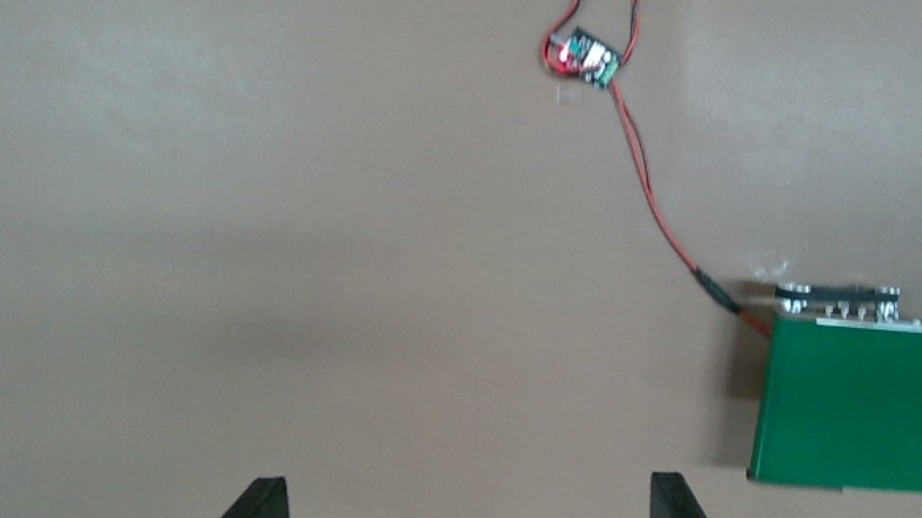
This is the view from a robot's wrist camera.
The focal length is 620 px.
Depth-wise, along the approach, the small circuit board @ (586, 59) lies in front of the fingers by 39 cm.
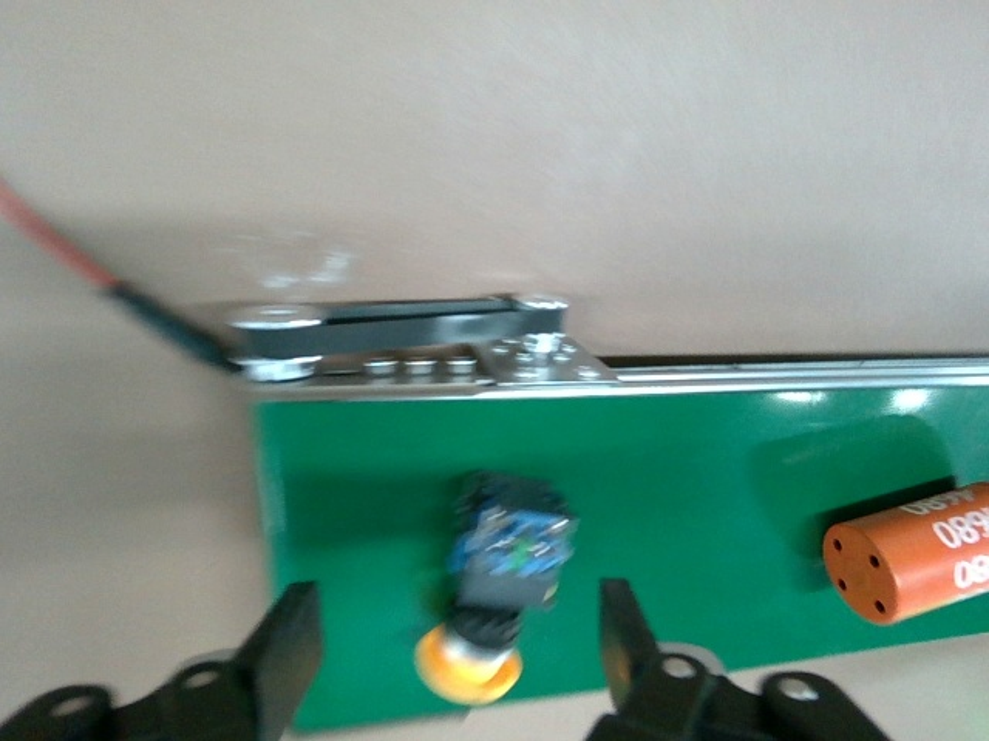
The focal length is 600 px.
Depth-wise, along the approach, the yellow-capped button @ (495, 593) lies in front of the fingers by 5 cm.
